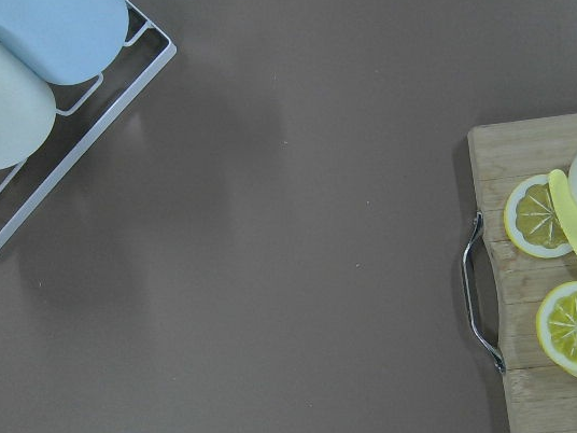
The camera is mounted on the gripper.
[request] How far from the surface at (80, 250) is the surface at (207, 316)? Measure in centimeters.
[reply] 11.4 centimetres
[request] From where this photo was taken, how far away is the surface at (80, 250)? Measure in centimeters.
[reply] 39.7 centimetres
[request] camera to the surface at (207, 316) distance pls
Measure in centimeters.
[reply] 38.0 centimetres
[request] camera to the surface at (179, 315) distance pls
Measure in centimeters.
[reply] 38.2 centimetres
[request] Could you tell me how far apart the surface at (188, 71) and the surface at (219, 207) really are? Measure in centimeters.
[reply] 11.2 centimetres
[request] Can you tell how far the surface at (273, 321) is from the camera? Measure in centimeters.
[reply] 37.4 centimetres
